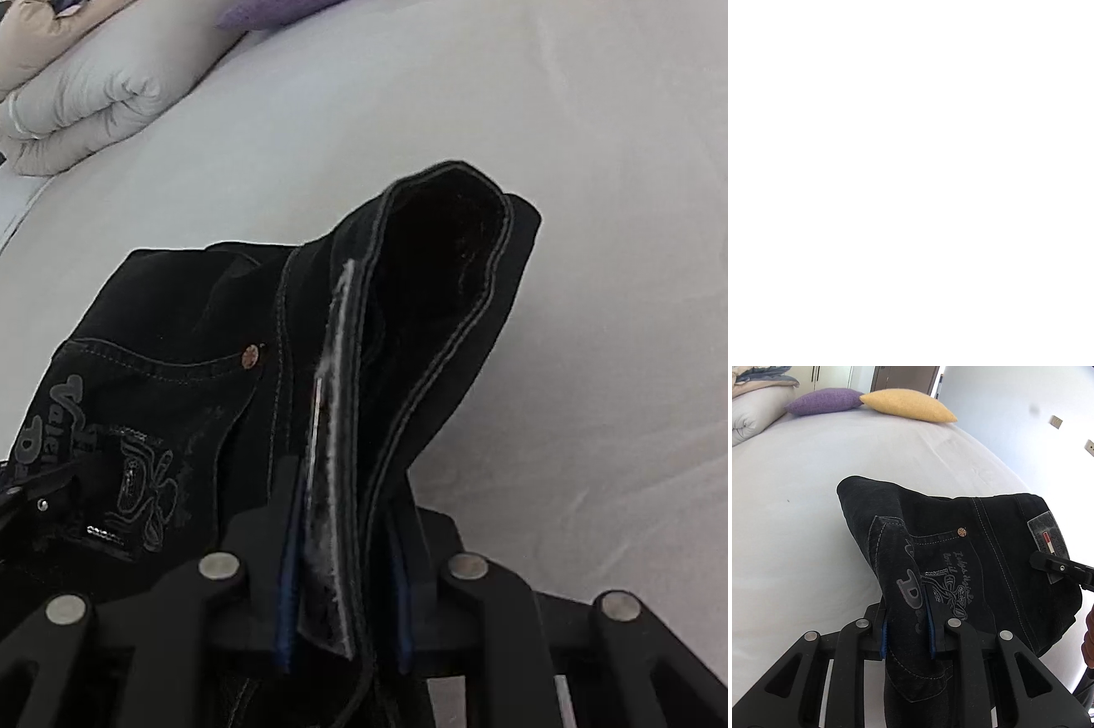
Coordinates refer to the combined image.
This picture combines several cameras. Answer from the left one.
From where this photo was taken, how far away is point [548, 44]? In mm, please. Just the number. 453
how far apart the folded beige duvet at pixel [88, 77] and point [63, 621]
In mm, please. Just the number. 1295
Between point [65, 616] and point [85, 97], which is further from where the shot was taken? point [85, 97]
Judge whether point [619, 75] lies more than 600 millimeters away from the camera. Return a boolean. false
So how far away from us is the folded beige duvet at pixel [88, 77] in this picture? In mm, please. Just the number. 957
Depth difference? point [331, 209] vs. point [425, 619]. In mm, please. Just the number. 370
what depth is point [63, 621] at
In mm, please. Just the number. 63
Point [619, 75] from point [331, 209], distance? In mm, please. Just the number. 300
